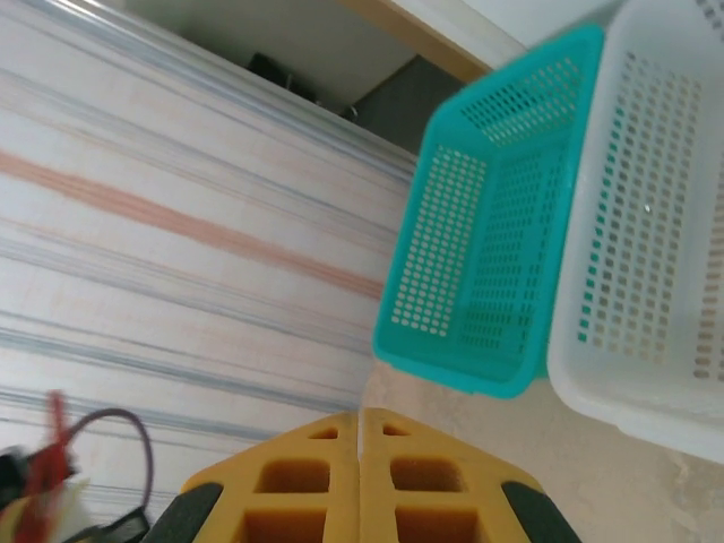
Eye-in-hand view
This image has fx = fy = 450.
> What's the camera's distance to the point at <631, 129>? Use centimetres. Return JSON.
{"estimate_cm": 36.3}
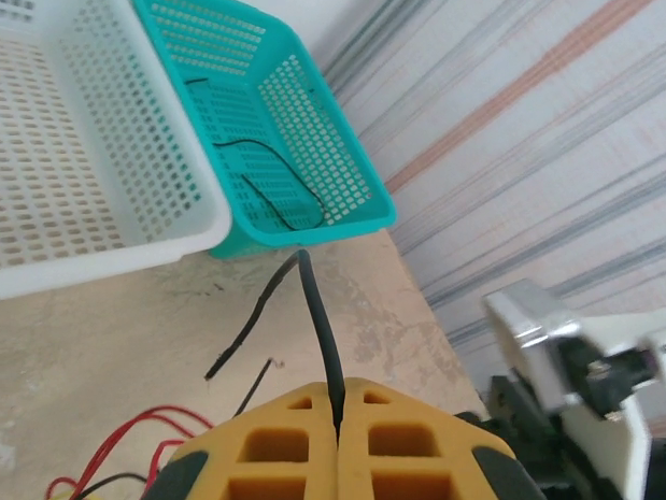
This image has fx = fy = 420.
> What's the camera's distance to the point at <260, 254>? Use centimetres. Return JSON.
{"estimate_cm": 50.5}
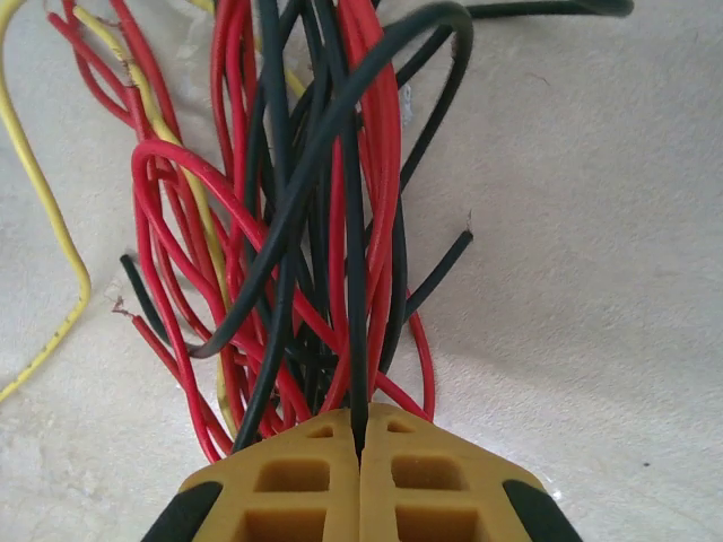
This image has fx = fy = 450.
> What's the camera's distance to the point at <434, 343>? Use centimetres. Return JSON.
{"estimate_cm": 12.9}
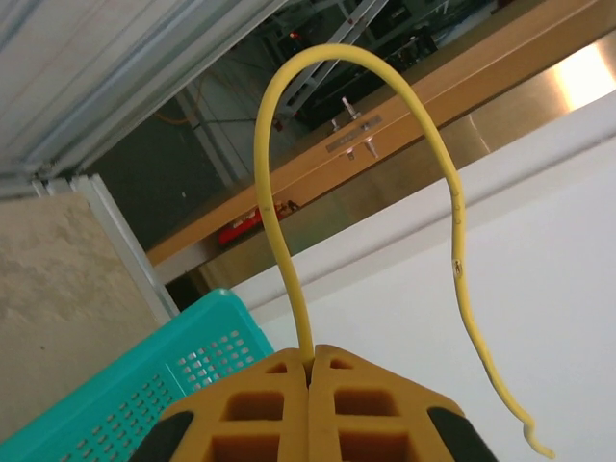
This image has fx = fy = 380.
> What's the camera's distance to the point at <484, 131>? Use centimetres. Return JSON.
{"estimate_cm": 37.7}
